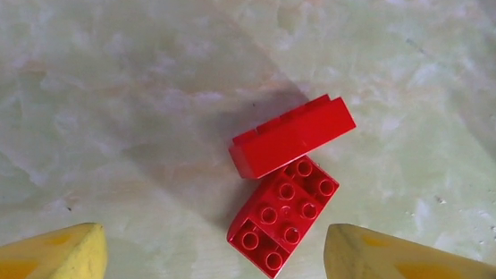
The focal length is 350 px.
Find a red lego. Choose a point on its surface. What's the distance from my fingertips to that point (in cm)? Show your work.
Where the fingertips would meet: pixel (214, 219), depth: about 9.5 cm
Red lego: pixel (277, 216), depth: about 18.4 cm
Ahead = object depth - fingertip depth = 18.4 - 9.5 = 8.9 cm
Right of the fingertips: about 3.4 cm
Down from the fingertips: about 2.6 cm
Total distance = sqrt(ahead^2 + right^2 + down^2) = sqrt(8.9^2 + 3.4^2 + 2.6^2) = 9.9 cm
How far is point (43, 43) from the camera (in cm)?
20.3
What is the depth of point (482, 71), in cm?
24.7
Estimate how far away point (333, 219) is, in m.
0.212
